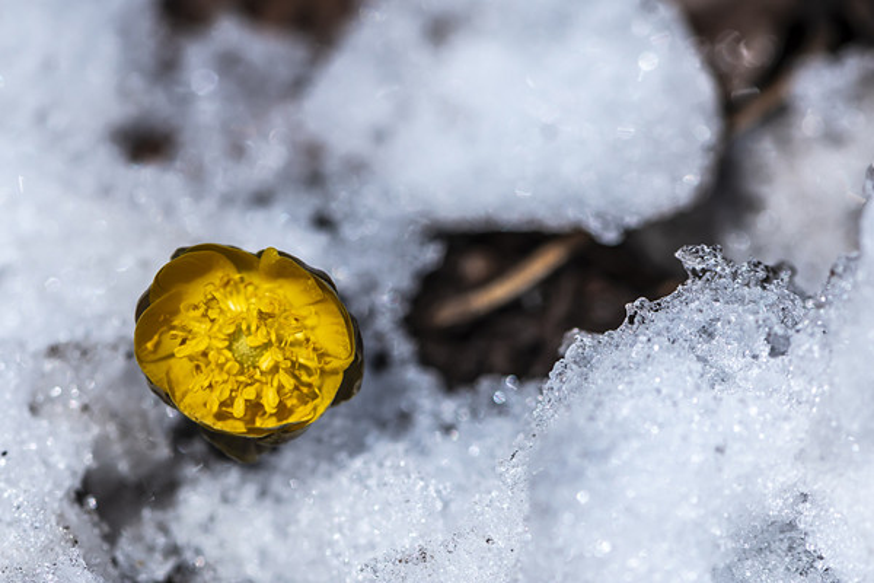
From this photo, how wide is the flower center at column 246, row 356? Answer: About 18 millimeters.
Looking at the picture, what's the actual width of the adonis amurensis flower at column 248, row 344? Answer: About 27 millimeters.
Which is farther from the spot the photo was taken from, the brown twig at column 507, row 283 or the adonis amurensis flower at column 248, row 344? Answer: The brown twig.
